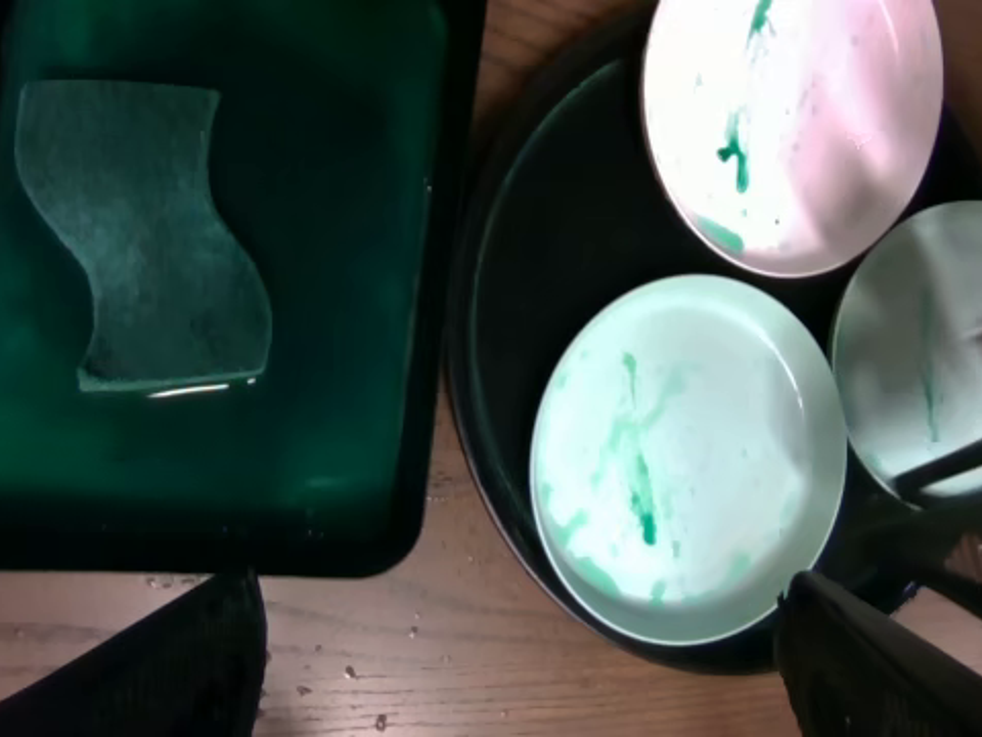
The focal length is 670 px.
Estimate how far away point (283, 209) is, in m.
0.287
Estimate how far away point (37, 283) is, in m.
0.258
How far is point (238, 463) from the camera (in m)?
0.284
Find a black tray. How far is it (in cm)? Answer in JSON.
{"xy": [573, 234], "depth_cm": 32.9}
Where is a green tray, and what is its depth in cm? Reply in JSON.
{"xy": [33, 473], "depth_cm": 25.9}
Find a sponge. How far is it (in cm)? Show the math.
Location: (111, 146)
Endpoints: (104, 80), (180, 386)
Apparent size = √((180 − 104)² + (386 − 80)²) = 315 px
Real size ≈ 12.6 cm
Depth = focal length × real size ÷ apparent size = 670 × 12.6 ÷ 315 = 26.8 cm
